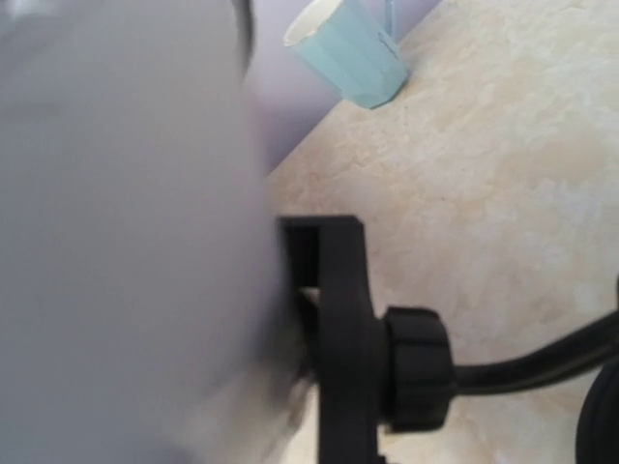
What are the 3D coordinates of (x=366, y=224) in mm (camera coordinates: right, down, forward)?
(51, -6, 407)

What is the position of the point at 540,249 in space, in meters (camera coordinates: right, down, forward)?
(0.137, 0.010, 0.272)

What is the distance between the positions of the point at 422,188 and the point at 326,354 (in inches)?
12.16

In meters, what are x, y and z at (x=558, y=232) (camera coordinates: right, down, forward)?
(0.148, 0.000, 0.269)

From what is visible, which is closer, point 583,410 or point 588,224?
point 583,410

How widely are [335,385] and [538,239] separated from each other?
9.25 inches

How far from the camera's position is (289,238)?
0.119m

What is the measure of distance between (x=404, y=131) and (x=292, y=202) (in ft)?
0.472

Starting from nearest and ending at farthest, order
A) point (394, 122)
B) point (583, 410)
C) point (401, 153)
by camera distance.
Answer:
point (583, 410), point (401, 153), point (394, 122)

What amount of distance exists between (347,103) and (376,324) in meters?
0.481

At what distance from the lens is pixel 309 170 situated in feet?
1.744

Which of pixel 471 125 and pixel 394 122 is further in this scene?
pixel 394 122

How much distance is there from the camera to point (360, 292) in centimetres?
10.1

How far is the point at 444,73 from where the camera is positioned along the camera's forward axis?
17.47 inches

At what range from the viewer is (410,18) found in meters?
0.564

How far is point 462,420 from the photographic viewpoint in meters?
0.249

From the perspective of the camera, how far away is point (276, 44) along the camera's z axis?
0.567 meters

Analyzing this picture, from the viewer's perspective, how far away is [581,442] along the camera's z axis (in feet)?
0.621

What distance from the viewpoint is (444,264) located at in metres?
0.321

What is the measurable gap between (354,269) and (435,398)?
3.2 centimetres

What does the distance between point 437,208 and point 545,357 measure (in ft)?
0.860

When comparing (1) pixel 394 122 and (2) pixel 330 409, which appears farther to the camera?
(1) pixel 394 122

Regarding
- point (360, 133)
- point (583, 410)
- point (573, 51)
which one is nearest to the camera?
point (583, 410)
